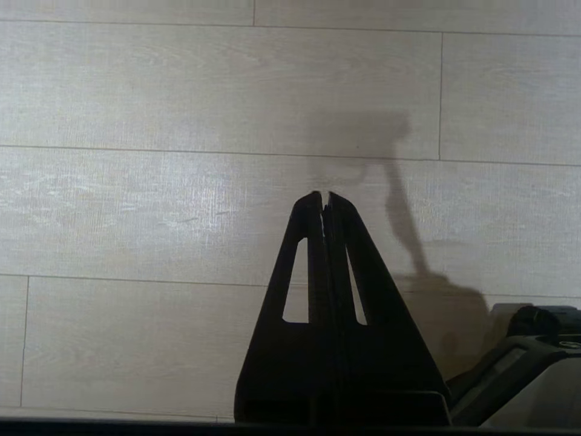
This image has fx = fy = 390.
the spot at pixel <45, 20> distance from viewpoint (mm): 604
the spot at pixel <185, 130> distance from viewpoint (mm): 595
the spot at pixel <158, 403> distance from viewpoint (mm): 576
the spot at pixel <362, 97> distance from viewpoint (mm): 593
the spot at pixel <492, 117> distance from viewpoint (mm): 588
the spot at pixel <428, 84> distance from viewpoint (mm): 592
